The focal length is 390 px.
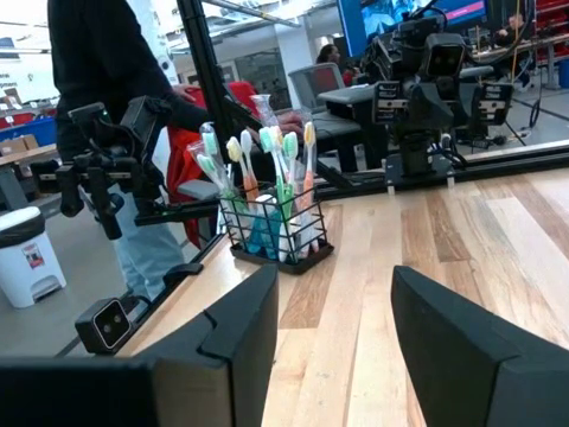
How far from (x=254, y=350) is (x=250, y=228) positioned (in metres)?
0.496

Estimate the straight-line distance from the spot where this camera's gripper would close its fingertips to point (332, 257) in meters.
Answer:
0.430

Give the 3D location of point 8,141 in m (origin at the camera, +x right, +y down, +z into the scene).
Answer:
(-2.308, -0.602, 3.281)

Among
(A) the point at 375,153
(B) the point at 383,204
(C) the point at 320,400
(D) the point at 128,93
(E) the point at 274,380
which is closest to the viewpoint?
(C) the point at 320,400

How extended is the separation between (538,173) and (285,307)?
51.1 cm

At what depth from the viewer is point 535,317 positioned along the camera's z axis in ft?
1.088

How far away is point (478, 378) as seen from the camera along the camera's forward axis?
0.061m

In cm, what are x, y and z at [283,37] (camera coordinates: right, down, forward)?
(-0.2, -221.0, 481.1)

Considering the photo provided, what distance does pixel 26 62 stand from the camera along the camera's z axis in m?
4.810

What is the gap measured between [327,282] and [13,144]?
371.9 centimetres

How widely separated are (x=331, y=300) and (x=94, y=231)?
410.4cm

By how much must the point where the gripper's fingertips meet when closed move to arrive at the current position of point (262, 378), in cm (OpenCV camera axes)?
(-1.9, 1.7, -2.5)

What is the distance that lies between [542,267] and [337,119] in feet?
3.356

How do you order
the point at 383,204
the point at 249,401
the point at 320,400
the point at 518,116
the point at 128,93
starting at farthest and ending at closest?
the point at 518,116 → the point at 128,93 → the point at 383,204 → the point at 320,400 → the point at 249,401

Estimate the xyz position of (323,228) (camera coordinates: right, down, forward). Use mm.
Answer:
(55, 21, 541)

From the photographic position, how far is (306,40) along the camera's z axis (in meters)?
4.813

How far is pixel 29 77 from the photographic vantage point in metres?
4.848

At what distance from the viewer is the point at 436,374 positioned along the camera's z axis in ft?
0.249

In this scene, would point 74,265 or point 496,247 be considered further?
point 74,265

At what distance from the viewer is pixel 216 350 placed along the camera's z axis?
0.202 ft

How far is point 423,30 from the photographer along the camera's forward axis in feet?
1.763

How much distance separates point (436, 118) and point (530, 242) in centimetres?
18.9

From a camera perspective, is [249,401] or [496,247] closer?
[249,401]

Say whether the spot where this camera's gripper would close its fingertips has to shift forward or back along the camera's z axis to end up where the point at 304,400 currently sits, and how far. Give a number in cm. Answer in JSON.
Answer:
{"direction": "forward", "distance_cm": 19.9}

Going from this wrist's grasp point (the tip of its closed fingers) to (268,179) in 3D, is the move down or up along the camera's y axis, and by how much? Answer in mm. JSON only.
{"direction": "up", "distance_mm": 68}

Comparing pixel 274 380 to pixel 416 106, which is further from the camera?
pixel 416 106

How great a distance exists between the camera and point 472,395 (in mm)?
63
